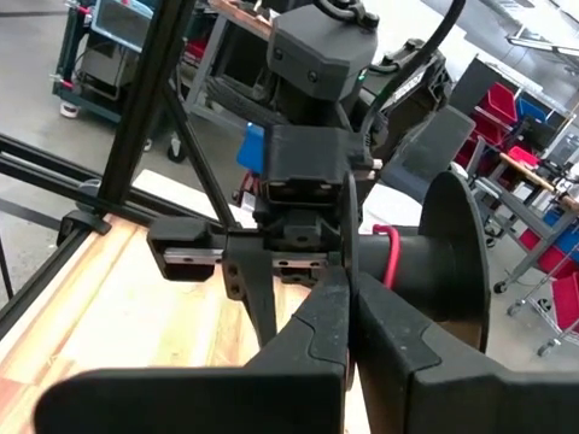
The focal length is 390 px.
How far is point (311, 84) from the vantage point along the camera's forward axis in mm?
230

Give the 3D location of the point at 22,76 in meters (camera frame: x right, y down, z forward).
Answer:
(-1.627, -0.858, 2.470)

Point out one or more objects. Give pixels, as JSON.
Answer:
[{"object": "black reel", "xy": [456, 271]}]

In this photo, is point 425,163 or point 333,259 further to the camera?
point 425,163

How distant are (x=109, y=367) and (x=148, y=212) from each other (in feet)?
0.959

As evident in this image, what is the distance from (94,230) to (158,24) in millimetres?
303

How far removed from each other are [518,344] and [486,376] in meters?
3.196

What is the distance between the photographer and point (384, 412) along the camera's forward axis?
72 mm

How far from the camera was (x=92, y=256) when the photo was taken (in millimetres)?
549

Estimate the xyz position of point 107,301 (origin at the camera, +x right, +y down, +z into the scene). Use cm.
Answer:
(-22.5, 10.6, 49.6)

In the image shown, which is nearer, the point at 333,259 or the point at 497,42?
the point at 333,259

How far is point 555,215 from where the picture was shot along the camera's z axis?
10.572 feet

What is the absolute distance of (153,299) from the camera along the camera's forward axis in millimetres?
532

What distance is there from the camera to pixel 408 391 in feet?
0.196

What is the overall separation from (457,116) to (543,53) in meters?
2.618

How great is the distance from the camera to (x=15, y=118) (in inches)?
81.70

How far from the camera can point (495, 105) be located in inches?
166.03

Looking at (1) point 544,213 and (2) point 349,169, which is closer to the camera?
(2) point 349,169
